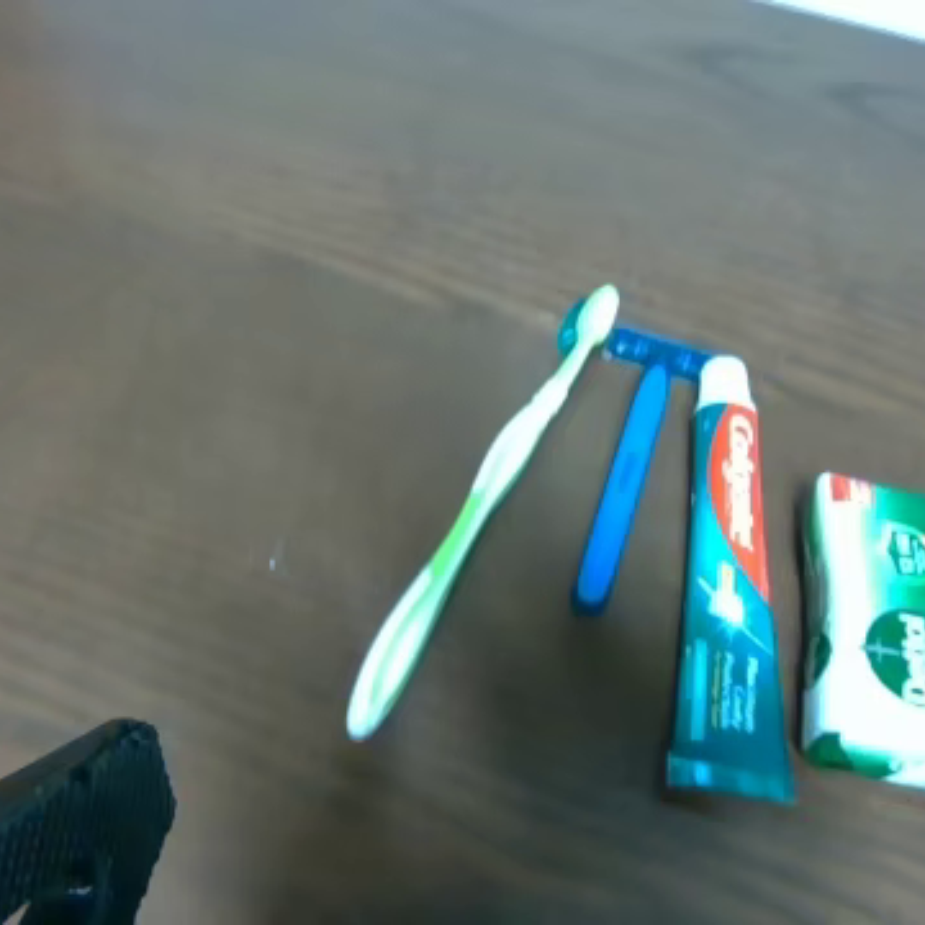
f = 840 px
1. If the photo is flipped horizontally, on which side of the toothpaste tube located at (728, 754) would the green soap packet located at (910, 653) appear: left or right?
left
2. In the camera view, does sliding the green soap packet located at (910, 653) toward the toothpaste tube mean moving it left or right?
left
